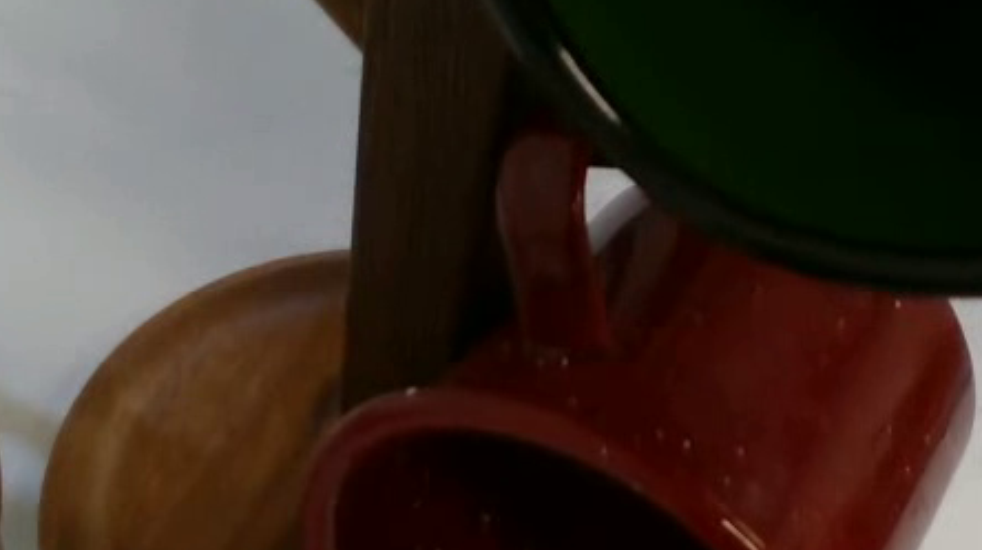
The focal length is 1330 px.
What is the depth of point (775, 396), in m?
0.205
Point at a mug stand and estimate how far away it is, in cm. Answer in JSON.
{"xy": [173, 487], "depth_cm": 30.3}
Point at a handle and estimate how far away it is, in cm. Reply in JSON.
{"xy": [556, 279], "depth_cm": 19.9}
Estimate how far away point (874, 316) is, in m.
0.228
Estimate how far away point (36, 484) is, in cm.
30.5
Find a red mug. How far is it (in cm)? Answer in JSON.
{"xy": [700, 456], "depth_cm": 19.0}
